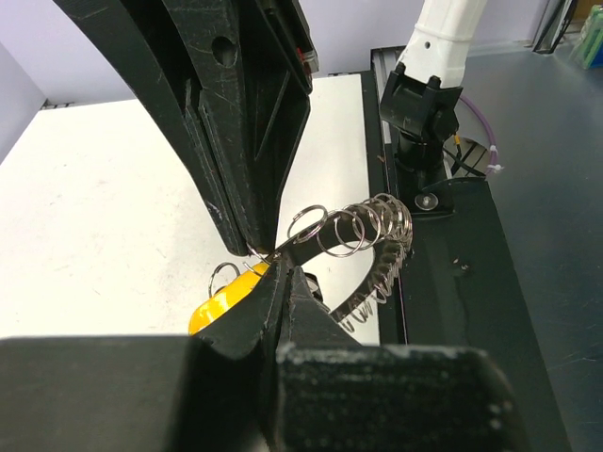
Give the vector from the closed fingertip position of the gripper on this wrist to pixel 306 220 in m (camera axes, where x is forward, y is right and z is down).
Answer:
(0.372, 0.015, -0.030)

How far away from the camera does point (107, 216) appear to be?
0.589m

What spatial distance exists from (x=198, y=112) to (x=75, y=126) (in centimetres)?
76.3

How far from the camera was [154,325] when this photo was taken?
46.4 centimetres

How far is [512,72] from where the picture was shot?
2.088ft

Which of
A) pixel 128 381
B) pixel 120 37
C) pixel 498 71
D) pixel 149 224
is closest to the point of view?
pixel 128 381

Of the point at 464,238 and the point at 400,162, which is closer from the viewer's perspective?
the point at 464,238

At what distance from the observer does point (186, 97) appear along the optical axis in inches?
5.44

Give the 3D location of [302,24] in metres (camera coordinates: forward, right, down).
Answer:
(0.165, 0.001, -0.092)

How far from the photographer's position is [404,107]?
1.452 ft

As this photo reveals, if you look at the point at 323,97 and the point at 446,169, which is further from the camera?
the point at 323,97

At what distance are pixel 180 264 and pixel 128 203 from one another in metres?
0.166

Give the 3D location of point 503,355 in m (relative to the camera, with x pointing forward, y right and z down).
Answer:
(0.384, 0.213, 0.131)

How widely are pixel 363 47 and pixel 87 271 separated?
0.632 metres

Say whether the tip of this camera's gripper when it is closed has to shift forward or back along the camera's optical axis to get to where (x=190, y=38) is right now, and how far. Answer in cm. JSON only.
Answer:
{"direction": "back", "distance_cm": 2.8}

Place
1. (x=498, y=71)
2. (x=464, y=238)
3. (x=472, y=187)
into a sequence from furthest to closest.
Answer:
1. (x=498, y=71)
2. (x=472, y=187)
3. (x=464, y=238)

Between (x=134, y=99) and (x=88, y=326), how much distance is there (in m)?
0.507

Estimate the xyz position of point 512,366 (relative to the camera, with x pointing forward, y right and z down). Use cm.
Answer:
(37.7, 21.8, 14.0)

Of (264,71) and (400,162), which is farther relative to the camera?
(400,162)

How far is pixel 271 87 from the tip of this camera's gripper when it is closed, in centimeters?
7.8

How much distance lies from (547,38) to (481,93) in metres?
0.160

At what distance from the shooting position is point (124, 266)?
20.67 inches

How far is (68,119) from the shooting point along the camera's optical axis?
0.772 m

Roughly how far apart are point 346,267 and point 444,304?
12.3 cm

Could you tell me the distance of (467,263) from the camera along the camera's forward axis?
448mm

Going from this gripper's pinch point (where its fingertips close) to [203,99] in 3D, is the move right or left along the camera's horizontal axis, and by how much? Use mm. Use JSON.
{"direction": "left", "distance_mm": 29}

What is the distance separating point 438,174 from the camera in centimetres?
52.1
